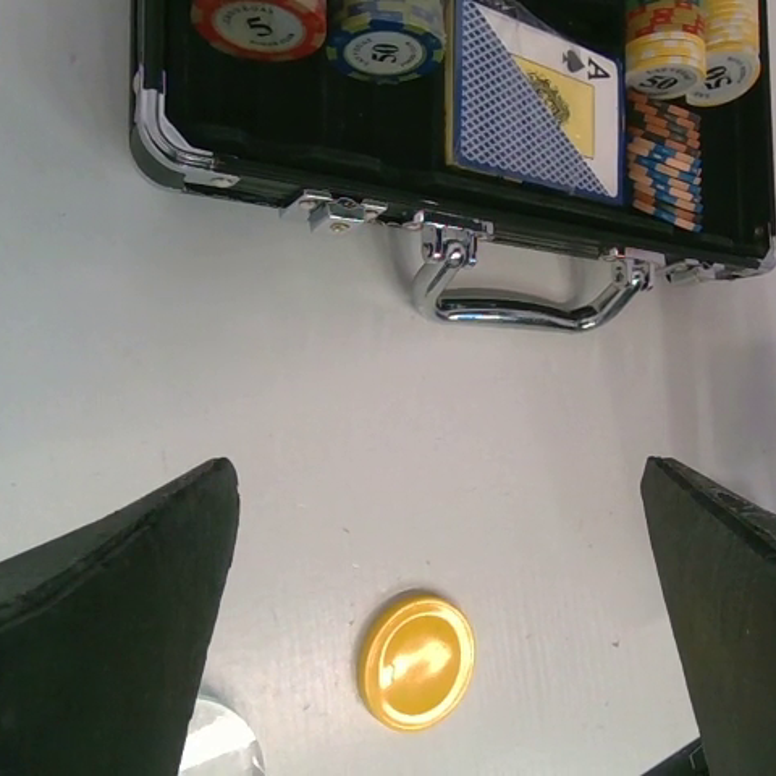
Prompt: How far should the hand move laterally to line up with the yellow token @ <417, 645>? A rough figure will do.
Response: Left by 1 centimeter.

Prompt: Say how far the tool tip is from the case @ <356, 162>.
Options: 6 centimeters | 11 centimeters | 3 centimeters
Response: 11 centimeters

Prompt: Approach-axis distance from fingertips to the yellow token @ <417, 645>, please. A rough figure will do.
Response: 1 centimeter.

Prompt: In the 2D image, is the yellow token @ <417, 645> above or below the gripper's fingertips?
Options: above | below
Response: below

